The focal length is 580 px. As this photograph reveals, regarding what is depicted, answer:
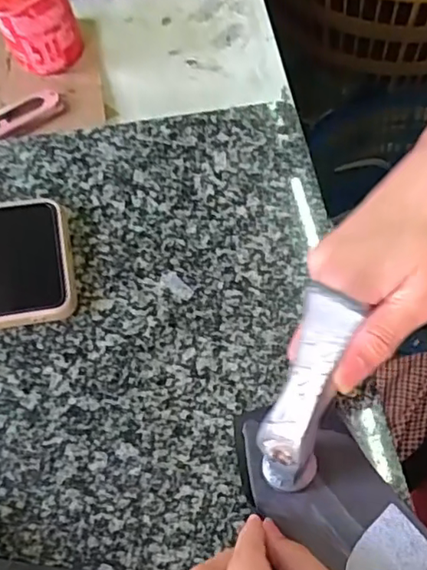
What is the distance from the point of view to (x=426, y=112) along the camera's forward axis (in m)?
1.06

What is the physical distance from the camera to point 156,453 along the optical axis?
320mm

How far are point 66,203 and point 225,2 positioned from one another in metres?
0.22

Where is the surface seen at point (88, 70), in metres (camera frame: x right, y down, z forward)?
(-0.084, -0.144, 0.469)

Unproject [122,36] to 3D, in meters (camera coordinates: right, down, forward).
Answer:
(-0.062, -0.175, 0.489)

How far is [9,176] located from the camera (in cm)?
41.0

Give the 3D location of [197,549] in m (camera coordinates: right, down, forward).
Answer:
(-0.010, 0.142, 0.294)

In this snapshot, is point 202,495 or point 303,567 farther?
point 202,495

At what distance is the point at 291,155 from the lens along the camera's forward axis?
1.342 ft

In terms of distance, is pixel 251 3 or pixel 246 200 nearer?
pixel 246 200

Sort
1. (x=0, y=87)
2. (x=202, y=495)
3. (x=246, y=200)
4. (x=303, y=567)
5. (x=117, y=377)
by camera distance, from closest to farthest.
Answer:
1. (x=303, y=567)
2. (x=202, y=495)
3. (x=117, y=377)
4. (x=246, y=200)
5. (x=0, y=87)

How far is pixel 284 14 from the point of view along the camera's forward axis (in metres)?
0.79

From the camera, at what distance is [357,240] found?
0.885ft

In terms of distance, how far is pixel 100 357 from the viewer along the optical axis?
0.35 m

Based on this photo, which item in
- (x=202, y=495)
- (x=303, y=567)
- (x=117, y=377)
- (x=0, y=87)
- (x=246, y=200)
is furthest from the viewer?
(x=0, y=87)

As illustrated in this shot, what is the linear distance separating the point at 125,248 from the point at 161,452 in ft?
0.43

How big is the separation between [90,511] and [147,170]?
0.717 ft

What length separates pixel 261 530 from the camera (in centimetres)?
27.6

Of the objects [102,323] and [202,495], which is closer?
[202,495]

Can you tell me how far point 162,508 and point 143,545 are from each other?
2.2 cm

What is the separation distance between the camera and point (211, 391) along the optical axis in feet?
1.10

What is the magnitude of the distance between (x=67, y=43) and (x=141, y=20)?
68 millimetres

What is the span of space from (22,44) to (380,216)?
11.45 inches
